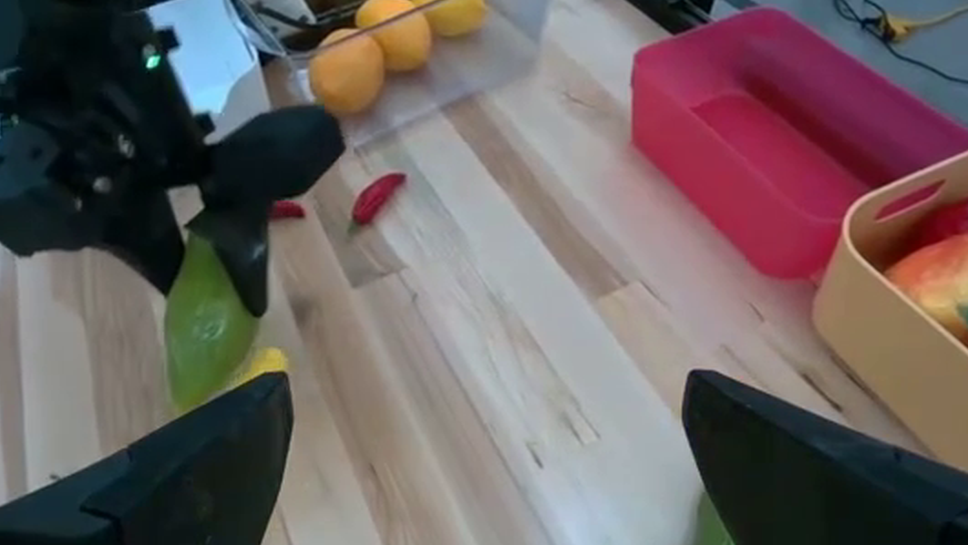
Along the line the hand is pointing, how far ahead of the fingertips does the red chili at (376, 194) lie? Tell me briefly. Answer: Still 34.3 cm.
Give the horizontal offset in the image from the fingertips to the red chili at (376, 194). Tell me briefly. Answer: Best guess: 5.4 cm left.
